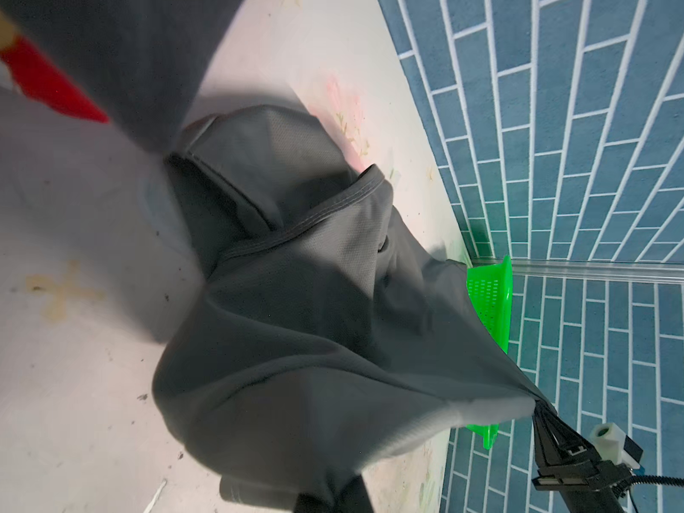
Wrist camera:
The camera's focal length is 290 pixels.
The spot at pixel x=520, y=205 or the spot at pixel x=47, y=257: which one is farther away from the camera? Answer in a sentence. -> That would be the spot at pixel x=520, y=205.
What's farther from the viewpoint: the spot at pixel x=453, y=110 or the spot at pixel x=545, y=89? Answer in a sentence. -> It's the spot at pixel x=453, y=110.
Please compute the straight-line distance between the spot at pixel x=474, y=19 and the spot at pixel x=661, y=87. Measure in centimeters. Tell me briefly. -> 22.7 centimeters or so.
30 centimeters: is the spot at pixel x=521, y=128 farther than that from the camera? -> Yes
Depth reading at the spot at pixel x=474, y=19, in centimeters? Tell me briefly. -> Around 33.5 centimeters.
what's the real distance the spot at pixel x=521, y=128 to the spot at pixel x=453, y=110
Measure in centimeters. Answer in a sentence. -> That's roughly 10.2 centimeters.
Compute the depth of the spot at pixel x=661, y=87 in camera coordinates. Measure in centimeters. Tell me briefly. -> Depth: 35.7 centimeters.
